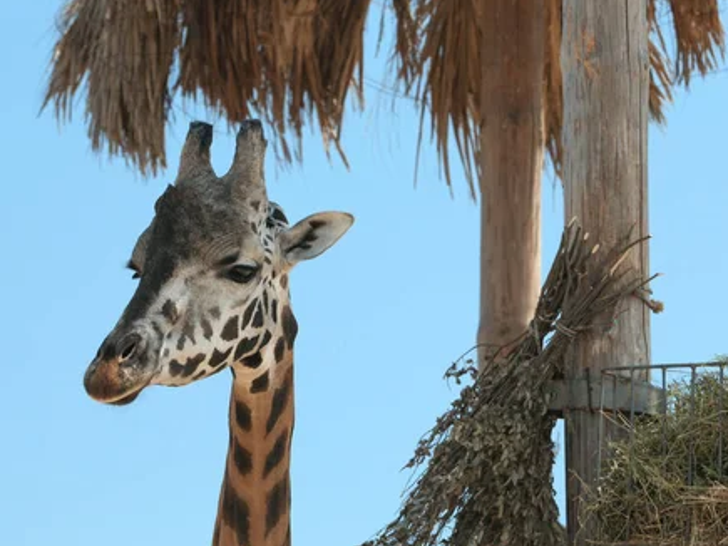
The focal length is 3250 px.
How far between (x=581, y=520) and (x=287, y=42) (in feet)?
17.1

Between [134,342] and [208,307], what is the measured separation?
768 mm

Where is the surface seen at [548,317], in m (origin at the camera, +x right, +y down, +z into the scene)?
(0.63, 0.15, 11.17)

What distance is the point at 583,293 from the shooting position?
11.1 meters

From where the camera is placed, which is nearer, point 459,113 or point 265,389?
point 265,389

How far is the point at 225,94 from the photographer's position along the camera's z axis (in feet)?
52.2

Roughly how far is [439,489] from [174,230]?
1417mm

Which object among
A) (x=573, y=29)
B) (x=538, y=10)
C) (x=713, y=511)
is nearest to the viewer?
(x=713, y=511)

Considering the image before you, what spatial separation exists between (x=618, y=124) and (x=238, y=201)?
1.60 meters

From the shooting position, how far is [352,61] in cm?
1616

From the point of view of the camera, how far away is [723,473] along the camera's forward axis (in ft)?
32.8

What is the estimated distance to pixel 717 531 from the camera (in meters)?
9.76

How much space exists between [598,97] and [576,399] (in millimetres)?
1151

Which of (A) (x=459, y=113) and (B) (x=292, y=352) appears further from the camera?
(A) (x=459, y=113)

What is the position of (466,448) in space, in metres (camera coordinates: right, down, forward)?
(0.34, 0.59, 10.94)

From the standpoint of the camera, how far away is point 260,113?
16329 millimetres

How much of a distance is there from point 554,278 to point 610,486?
1122 mm

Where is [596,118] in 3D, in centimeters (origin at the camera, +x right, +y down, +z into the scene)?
(82, -54, 1141)

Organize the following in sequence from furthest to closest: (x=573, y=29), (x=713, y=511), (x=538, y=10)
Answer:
(x=538, y=10)
(x=573, y=29)
(x=713, y=511)

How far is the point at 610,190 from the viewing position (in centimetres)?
1129

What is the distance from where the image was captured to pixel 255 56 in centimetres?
1569

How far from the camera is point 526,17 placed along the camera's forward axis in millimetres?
15413

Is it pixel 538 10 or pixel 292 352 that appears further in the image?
pixel 538 10
